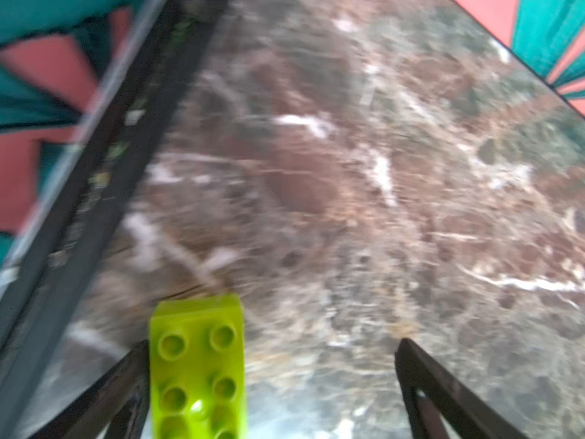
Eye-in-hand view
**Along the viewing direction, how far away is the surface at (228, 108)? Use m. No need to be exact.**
0.11 m

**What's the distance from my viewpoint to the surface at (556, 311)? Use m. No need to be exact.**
0.18 m

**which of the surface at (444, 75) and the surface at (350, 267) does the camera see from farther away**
the surface at (444, 75)

